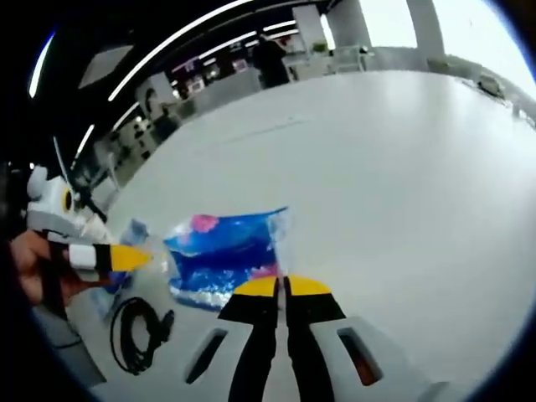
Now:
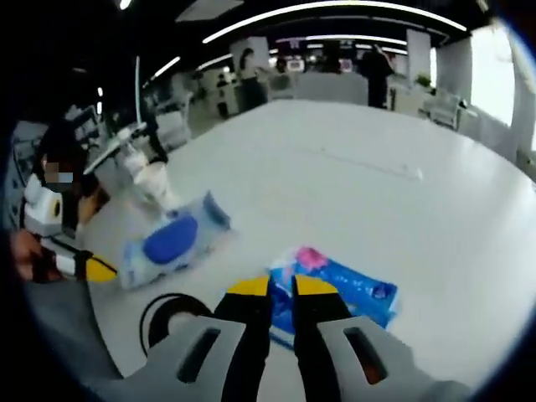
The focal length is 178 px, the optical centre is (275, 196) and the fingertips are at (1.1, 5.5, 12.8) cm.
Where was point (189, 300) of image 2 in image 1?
[140, 302]
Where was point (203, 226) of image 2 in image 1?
[134, 244]
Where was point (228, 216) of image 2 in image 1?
[145, 224]
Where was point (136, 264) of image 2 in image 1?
[101, 300]
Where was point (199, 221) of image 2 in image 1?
[132, 242]
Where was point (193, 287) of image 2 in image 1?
[139, 292]
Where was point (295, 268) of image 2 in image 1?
[193, 236]
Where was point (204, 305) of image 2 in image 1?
[149, 304]
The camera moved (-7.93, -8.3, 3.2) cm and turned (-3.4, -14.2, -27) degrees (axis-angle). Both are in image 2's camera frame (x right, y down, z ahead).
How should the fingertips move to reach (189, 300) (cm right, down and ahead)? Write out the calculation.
Same point in image 1: (140, 302)
Lens distortion: too large to triangulate
Depth ≈ 15.9 cm
Right of the camera ≈ -9.7 cm
Down from the camera ≈ 11.7 cm
From the fingertips = (right, down, depth) - fingertips = (-9.7, 11.7, 15.9) - (1.1, 5.5, 12.8) = (-10.8, 6.2, 3.1) cm
Between the fingers? no
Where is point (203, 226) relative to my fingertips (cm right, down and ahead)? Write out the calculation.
Same point in image 1: (134, 244)
Lens distortion: too large to triangulate
Depth ≈ 25.0 cm
Right of the camera ≈ -10.9 cm
Down from the camera ≈ 4.5 cm
From the fingertips = (right, down, depth) - fingertips = (-10.9, 4.5, 25.0) - (1.1, 5.5, 12.8) = (-12.0, -1.0, 12.2) cm
Between the fingers? no
